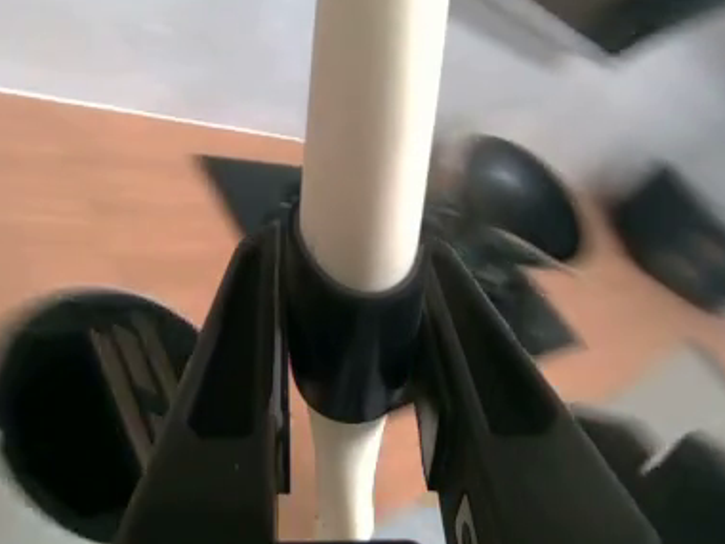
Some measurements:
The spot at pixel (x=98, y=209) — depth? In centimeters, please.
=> That's 65.4 centimeters.
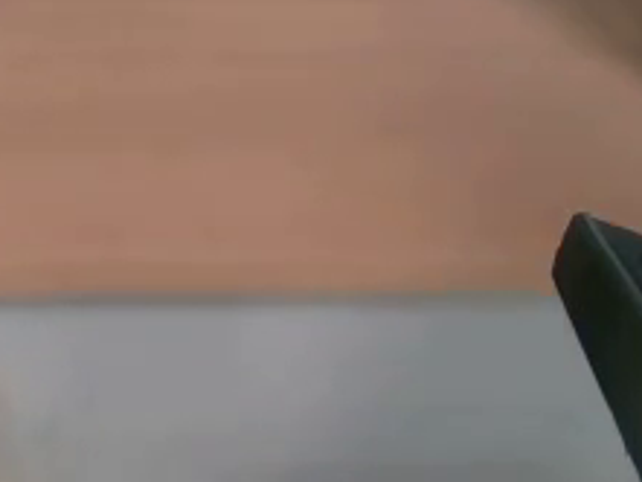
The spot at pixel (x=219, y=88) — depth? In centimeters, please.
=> That's 49.0 centimeters.
